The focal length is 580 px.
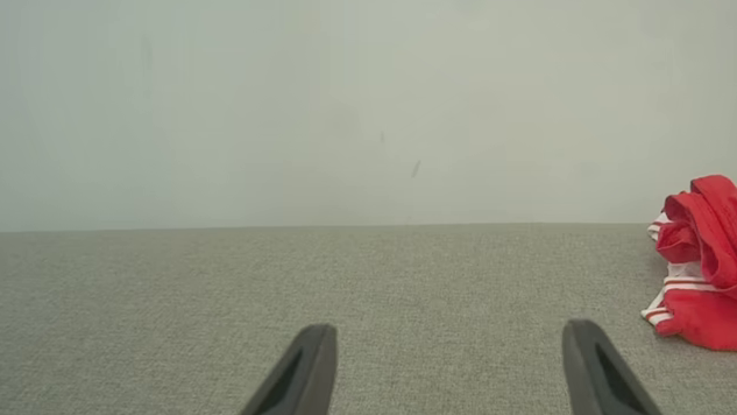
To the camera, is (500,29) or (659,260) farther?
(500,29)

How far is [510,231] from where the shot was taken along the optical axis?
1.419 feet

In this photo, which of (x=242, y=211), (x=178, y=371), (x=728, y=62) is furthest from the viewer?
(x=242, y=211)

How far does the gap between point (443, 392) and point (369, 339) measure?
0.059 metres

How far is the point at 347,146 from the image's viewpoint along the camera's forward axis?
2.012ft

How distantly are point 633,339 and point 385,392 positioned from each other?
133 mm

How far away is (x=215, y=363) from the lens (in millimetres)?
303

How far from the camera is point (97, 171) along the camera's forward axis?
689 millimetres

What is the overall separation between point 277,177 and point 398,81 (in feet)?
0.556

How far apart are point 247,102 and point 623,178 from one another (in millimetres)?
389

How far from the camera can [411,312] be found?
32.6 cm

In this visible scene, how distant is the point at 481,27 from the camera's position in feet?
1.773

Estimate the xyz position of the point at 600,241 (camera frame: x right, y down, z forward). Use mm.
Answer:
(170, 24, 399)

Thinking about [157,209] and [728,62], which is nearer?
[728,62]

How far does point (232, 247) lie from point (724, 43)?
0.463 m

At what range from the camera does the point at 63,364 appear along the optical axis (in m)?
0.320

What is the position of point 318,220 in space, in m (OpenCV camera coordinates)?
(-0.053, 0.015, 0.652)

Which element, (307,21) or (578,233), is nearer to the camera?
(578,233)

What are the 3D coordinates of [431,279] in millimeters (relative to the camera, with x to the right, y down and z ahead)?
(41, 45, 364)

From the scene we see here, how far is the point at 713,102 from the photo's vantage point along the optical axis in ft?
1.674

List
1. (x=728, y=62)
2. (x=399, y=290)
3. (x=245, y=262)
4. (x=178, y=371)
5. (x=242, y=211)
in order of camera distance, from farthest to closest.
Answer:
(x=242, y=211)
(x=728, y=62)
(x=245, y=262)
(x=399, y=290)
(x=178, y=371)

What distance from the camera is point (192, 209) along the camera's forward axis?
0.680 meters

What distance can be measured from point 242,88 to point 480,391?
0.445 m
